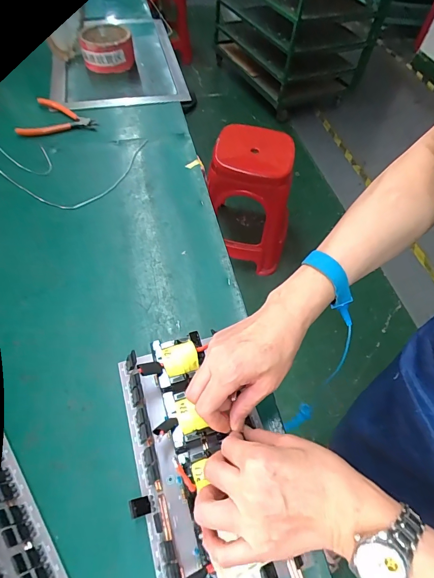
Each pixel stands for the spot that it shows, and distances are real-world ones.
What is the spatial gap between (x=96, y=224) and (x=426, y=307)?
1.532m

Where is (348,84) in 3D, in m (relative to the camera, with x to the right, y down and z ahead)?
(0.895, -1.397, 2.313)

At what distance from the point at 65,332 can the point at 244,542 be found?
310 millimetres

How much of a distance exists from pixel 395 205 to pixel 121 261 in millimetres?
363

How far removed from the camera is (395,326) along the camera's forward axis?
1377 mm

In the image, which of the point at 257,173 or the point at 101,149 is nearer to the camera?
the point at 101,149

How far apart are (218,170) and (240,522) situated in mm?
1098

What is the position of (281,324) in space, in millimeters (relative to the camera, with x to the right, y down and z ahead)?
(60, 33, 314)

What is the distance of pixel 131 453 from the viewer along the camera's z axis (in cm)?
36.0

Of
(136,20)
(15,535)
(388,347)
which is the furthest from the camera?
(388,347)

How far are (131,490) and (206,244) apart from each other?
1.099 feet

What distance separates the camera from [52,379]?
1.312 feet

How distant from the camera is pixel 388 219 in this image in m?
0.320

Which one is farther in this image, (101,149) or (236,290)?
(101,149)

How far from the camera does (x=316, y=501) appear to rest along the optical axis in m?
0.238

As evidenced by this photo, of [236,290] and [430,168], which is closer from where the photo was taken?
[430,168]

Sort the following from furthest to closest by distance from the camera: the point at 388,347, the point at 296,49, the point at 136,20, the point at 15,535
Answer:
the point at 296,49
the point at 388,347
the point at 136,20
the point at 15,535

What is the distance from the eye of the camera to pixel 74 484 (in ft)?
1.118

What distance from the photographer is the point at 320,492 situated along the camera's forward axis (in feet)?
0.786

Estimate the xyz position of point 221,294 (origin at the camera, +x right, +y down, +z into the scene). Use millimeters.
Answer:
(7, 8, 473)

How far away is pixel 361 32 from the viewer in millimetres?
2142

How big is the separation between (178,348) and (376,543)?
0.237m

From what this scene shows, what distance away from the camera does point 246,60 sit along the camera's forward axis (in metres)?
2.453
